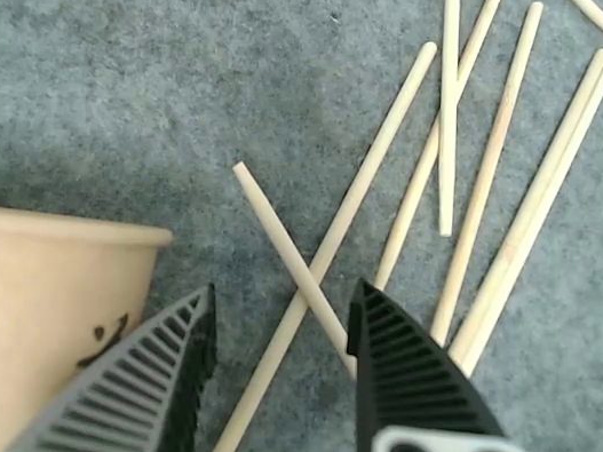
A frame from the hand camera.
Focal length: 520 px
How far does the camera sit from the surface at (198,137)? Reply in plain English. The depth is 16.3cm.
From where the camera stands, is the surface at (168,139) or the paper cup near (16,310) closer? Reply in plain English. the paper cup near (16,310)
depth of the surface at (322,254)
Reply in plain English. Its depth is about 16.5cm.
